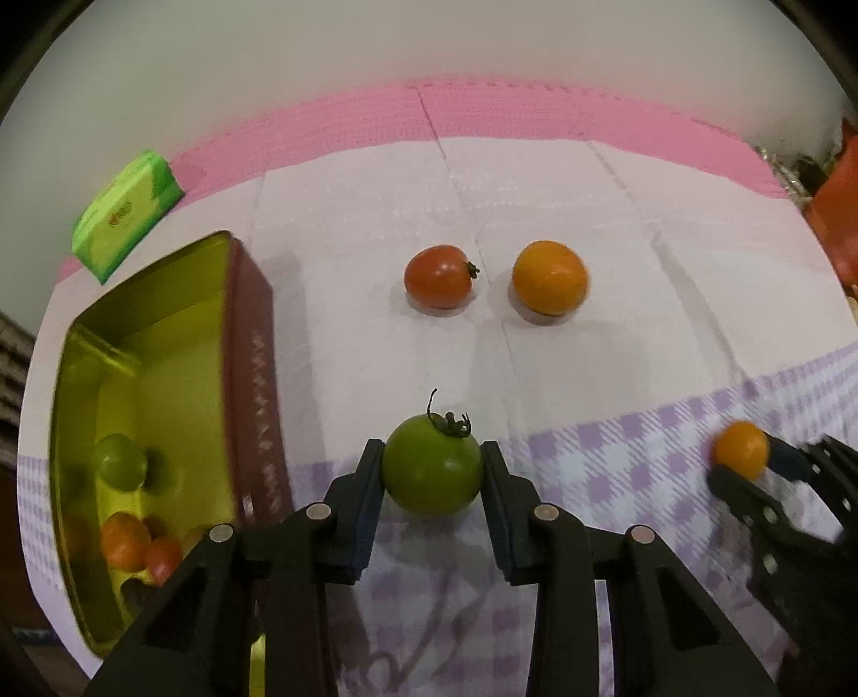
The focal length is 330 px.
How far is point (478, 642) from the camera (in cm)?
10.6
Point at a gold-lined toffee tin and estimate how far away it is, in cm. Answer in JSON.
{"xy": [161, 343], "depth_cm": 17.0}
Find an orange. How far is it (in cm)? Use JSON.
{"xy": [549, 277], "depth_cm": 14.3}
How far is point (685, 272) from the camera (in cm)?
17.5
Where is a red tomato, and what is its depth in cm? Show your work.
Position in the image: (439, 276)
Endpoints: (418, 253), (462, 306)
Span in the image = sqrt((462 - 418)**2 + (306 - 253)**2) = 69 px
Physical span ~ 3.4 cm
Depth = focal length * physical span / span in the image = 330 * 3.4 / 69 = 16.3 cm
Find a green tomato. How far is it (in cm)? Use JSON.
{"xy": [434, 472], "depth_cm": 9.7}
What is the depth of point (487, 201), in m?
0.202
